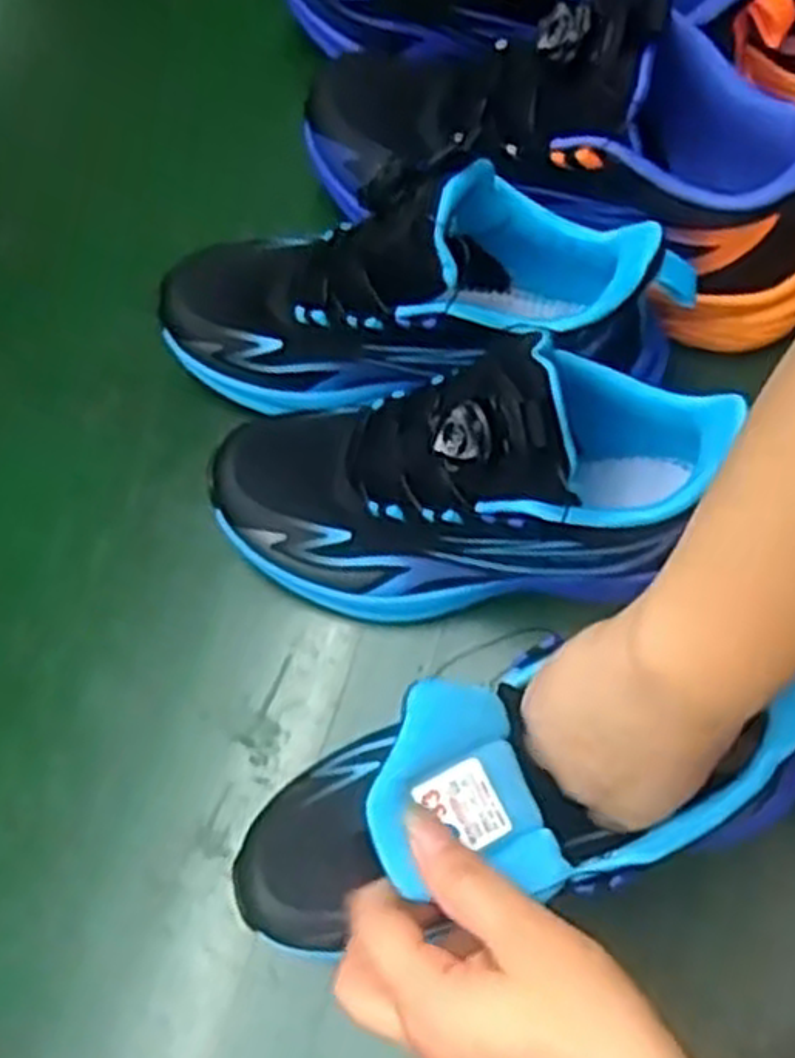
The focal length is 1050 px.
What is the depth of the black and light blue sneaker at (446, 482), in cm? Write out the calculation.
Edges: (209, 472), (747, 414)
True size across the line of sight ~ 21.3 cm
Apparent size = sqrt((747 - 209)**2 + (472 - 414)**2) = 541 px
Depth = focal length * true size / apparent size = 1050 * 21.3 / 541 = 41.3 cm
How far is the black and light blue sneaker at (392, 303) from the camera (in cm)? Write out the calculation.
Edges: (159, 319), (691, 269)
True size across the line of sight ~ 22.5 cm
Apparent size = sqrt((691 - 159)**2 + (319 - 269)**2) = 534 px
Depth = focal length * true size / apparent size = 1050 * 22.5 / 534 = 44.2 cm
